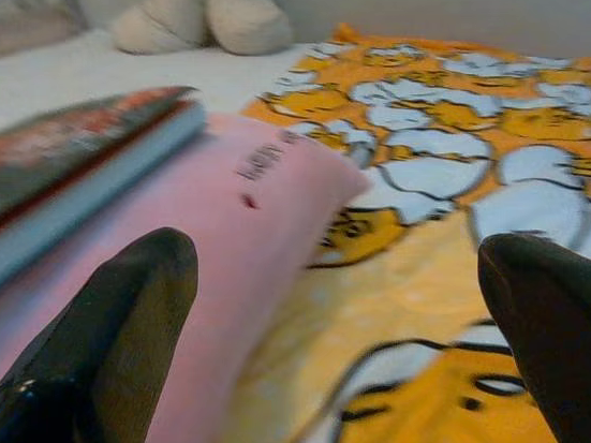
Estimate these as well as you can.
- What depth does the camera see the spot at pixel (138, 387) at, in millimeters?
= 72
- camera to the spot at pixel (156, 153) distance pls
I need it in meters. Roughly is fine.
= 0.23
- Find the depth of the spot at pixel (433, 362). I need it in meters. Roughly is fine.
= 0.27
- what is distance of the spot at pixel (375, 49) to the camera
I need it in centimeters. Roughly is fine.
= 97
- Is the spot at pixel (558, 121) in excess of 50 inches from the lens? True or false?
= False
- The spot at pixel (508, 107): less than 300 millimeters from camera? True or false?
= False
